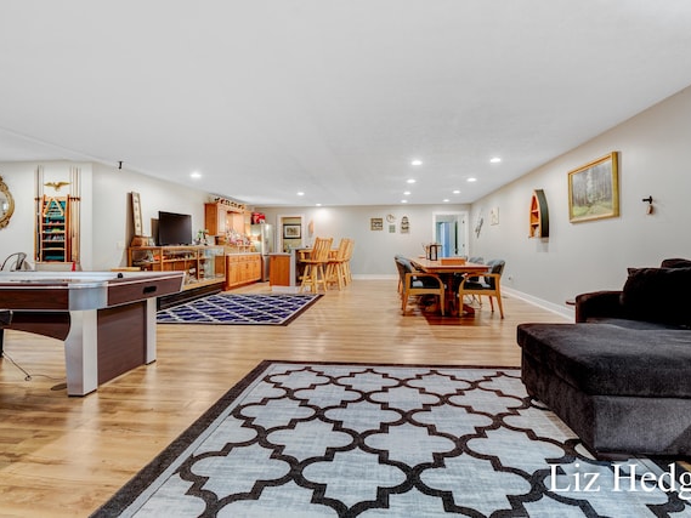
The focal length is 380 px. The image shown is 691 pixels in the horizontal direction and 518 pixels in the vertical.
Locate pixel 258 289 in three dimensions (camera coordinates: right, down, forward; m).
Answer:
(-2.03, 0.70, 8.88)

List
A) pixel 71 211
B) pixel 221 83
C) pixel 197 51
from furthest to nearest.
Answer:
pixel 71 211
pixel 221 83
pixel 197 51

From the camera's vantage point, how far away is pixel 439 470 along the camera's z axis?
1.60 meters

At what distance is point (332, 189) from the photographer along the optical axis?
8.60m

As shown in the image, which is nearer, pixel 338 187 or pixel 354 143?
pixel 354 143

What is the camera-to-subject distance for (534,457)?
5.55 feet

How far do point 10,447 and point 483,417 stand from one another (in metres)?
2.36

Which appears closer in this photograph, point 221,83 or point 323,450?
point 323,450

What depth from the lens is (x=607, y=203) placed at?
4.31 meters

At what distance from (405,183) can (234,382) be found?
19.7 ft

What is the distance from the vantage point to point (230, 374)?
9.45 ft

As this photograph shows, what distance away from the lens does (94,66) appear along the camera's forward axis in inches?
109

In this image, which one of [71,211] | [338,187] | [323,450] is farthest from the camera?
[338,187]

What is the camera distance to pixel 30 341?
3922 millimetres

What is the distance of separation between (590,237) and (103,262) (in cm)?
691

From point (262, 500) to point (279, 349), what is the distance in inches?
85.8

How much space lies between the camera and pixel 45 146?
4.88 m

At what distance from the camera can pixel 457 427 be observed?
1995 mm

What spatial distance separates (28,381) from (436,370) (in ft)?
9.74

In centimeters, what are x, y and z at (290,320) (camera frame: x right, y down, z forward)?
(-70, 80, 494)

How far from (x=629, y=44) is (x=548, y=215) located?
3.73m

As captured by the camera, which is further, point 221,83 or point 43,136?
point 43,136

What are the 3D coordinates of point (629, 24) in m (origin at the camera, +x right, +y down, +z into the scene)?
(1.67, -1.38, 2.26)
